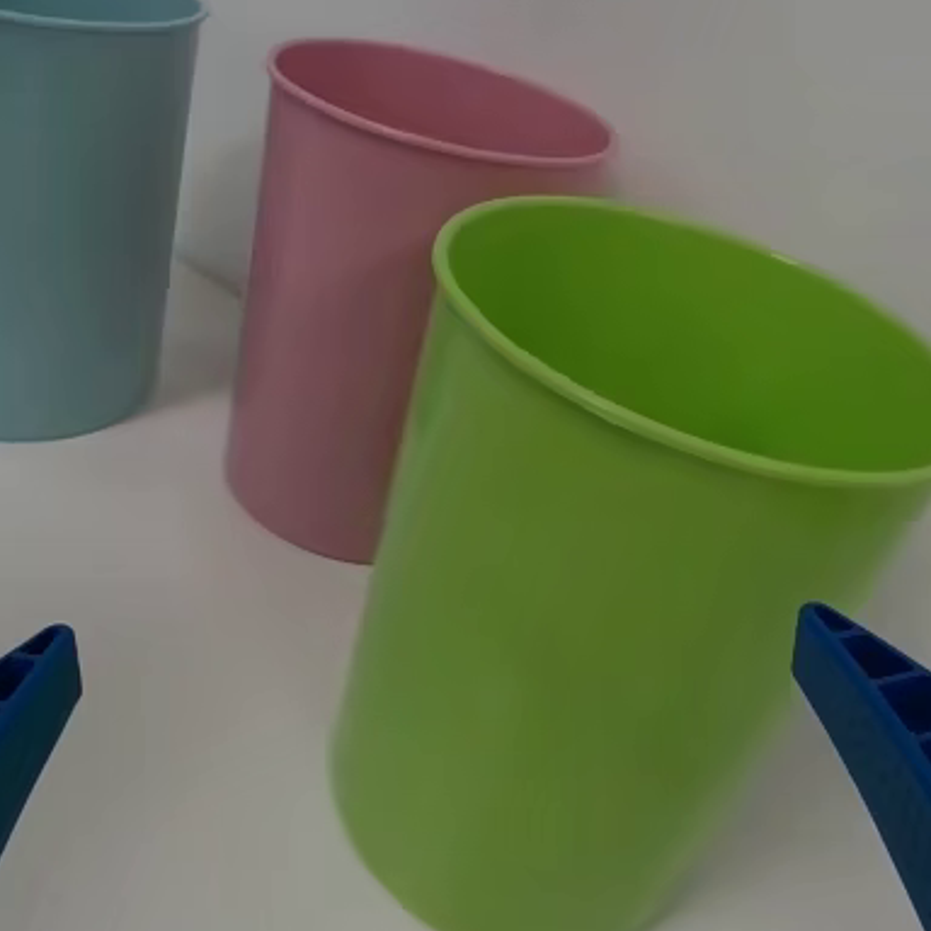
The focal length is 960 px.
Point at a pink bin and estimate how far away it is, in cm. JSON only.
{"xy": [357, 168], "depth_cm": 37.9}
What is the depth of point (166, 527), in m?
0.468
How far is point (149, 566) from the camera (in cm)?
44.3
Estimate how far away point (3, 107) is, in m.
0.406
